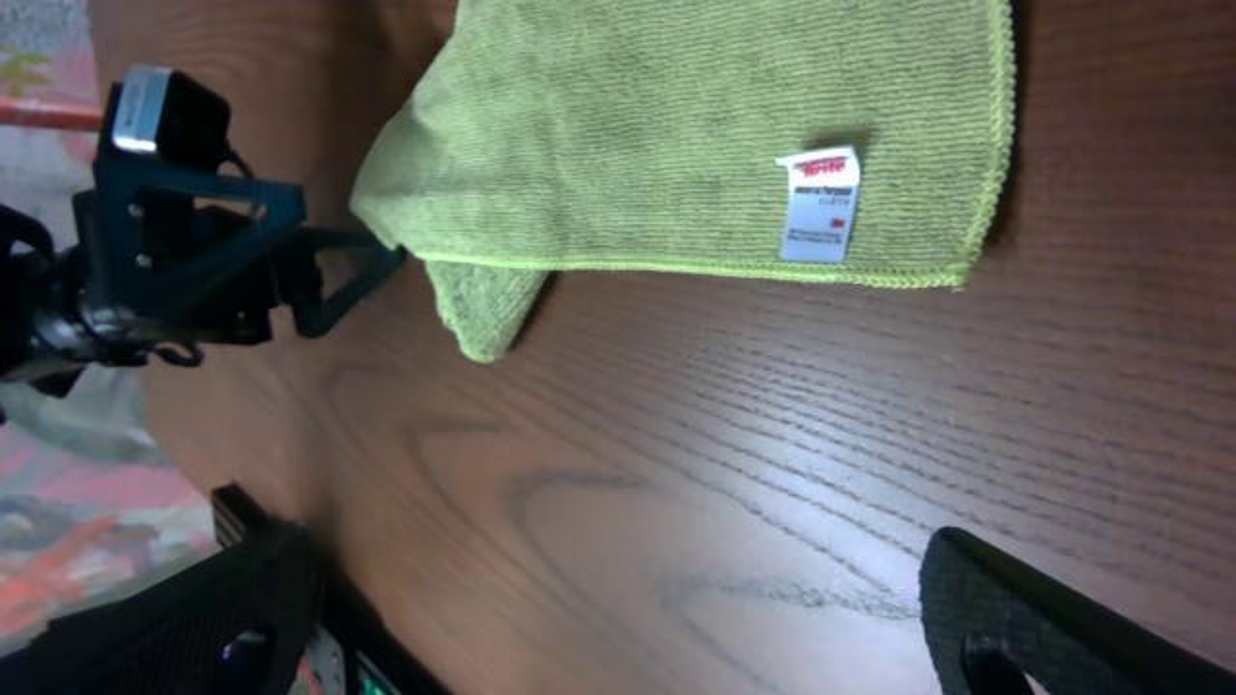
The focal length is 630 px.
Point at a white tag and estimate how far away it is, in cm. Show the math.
Position in the image: (825, 172)
Opposite edges: (818, 152), (822, 262)
Size in the image = √((822 − 818)² + (262 − 152)²) = 110 px
Real size ≈ 3.1 cm
Depth = focal length × real size ÷ size in the image = 630 × 3.1 ÷ 110 = 17.8 cm
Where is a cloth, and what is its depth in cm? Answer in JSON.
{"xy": [586, 138], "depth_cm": 23.4}
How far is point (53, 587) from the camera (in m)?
1.043
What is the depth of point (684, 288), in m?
0.226
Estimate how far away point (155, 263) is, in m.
0.250
